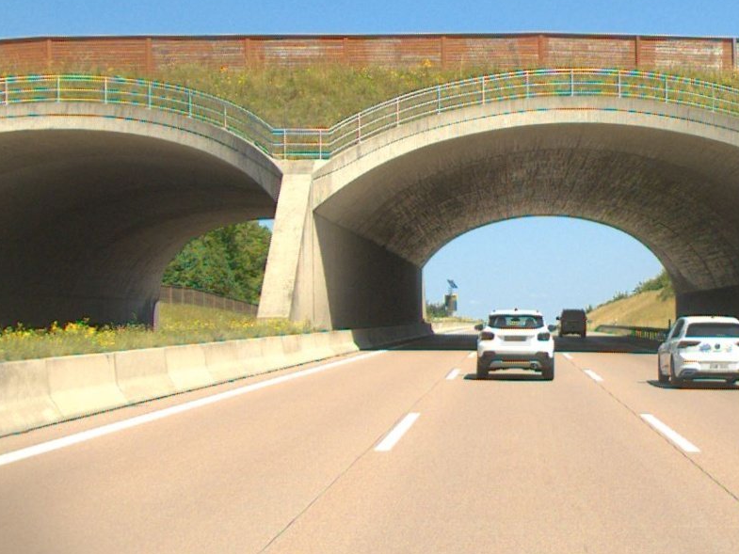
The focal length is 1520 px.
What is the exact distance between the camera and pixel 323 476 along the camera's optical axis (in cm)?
1433

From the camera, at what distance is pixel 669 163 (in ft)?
220

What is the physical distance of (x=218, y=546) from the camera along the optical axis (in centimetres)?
1003

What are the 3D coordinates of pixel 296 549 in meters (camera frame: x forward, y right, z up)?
(9.94, -0.47, -1.68)

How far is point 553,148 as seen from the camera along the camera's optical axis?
66849mm

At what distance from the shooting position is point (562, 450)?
55.8 feet

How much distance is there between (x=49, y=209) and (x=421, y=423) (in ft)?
209

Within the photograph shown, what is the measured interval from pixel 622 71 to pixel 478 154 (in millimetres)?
7575

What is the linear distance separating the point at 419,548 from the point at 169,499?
3.27 meters

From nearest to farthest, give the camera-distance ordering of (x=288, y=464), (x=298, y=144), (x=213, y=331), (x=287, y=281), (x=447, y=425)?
1. (x=288, y=464)
2. (x=447, y=425)
3. (x=213, y=331)
4. (x=287, y=281)
5. (x=298, y=144)

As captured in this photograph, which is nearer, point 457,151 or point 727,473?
point 727,473

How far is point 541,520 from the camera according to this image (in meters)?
11.2

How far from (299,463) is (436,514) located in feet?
13.5

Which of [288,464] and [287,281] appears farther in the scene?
[287,281]

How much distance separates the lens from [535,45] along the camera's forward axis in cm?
6242

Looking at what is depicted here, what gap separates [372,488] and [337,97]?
1906 inches

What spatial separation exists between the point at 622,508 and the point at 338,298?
4942 centimetres

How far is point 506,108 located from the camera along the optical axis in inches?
2306

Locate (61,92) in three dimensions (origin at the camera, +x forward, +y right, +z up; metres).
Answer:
(60.76, -11.78, 6.78)

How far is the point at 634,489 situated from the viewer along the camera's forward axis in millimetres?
13089

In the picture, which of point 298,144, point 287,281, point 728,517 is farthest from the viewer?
point 298,144

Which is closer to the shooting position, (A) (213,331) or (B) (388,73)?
(A) (213,331)

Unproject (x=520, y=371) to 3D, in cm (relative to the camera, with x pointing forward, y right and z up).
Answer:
(3261, 325, -194)
